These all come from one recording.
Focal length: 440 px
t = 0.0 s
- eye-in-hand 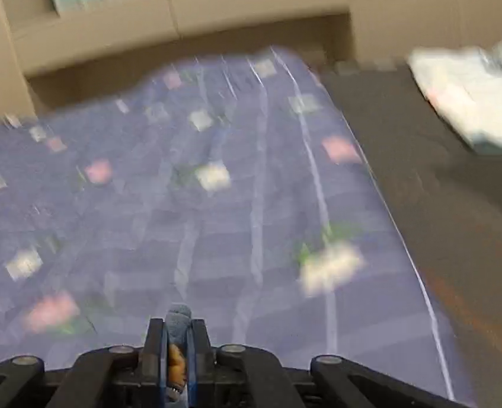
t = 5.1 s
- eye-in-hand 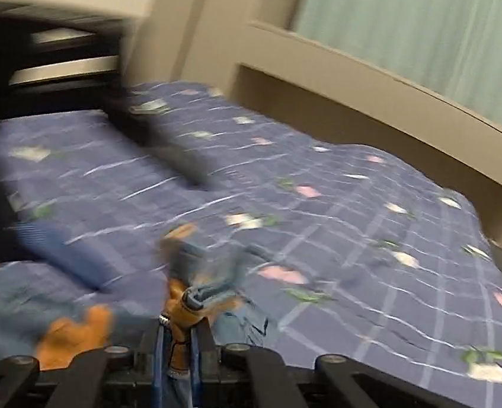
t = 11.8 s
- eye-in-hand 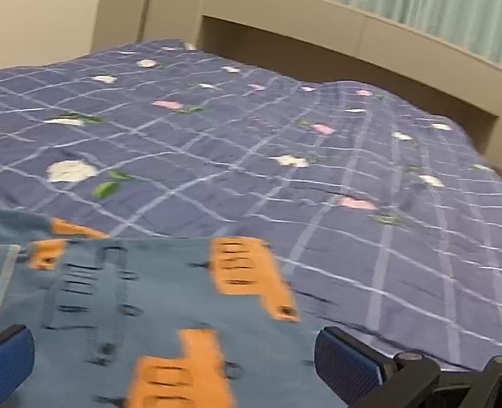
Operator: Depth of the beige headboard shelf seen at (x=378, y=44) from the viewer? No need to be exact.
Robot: 168 cm
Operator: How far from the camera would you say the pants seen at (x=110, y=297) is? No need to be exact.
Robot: 21 cm
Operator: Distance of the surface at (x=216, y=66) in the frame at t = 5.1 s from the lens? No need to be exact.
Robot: 193 cm
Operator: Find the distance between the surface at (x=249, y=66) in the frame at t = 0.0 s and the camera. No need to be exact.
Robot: 106 cm
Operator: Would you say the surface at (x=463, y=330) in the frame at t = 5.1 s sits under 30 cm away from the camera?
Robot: no
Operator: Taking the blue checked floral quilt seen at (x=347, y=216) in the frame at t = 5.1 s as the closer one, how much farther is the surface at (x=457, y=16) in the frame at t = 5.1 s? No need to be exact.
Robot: 120 cm
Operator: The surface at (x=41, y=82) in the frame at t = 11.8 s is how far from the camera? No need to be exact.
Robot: 63 cm
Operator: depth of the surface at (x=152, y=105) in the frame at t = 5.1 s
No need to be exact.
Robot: 100 cm
